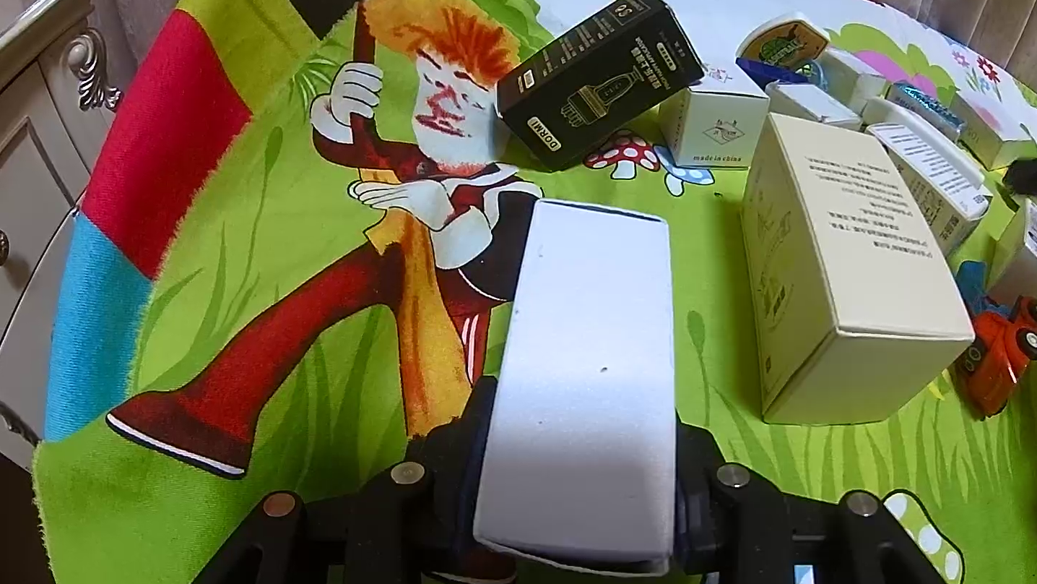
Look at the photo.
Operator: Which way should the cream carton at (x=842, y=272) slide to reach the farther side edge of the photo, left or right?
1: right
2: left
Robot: 2
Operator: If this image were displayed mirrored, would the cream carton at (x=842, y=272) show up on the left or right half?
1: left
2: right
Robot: 1
